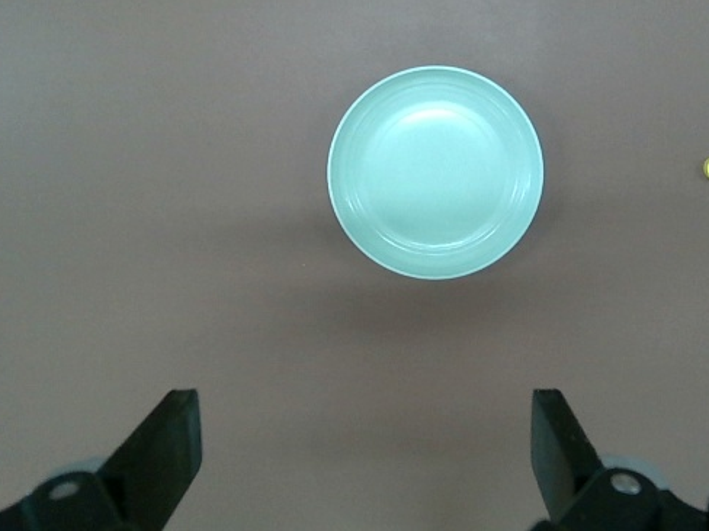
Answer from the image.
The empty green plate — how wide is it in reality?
Around 19.7 centimetres.
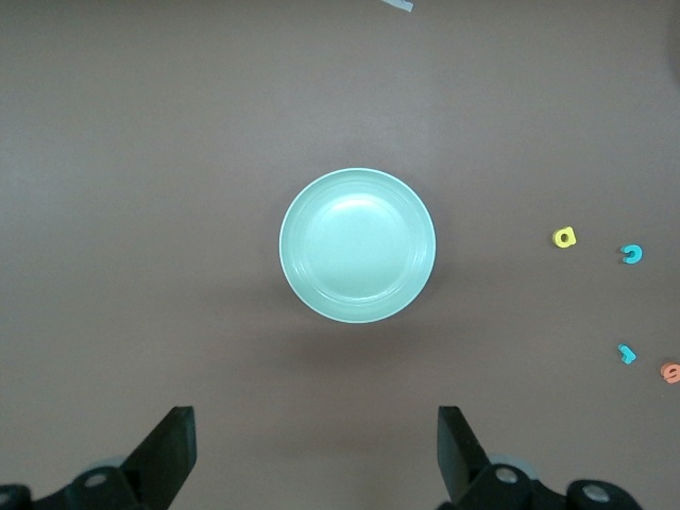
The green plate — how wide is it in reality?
Around 19.8 centimetres.
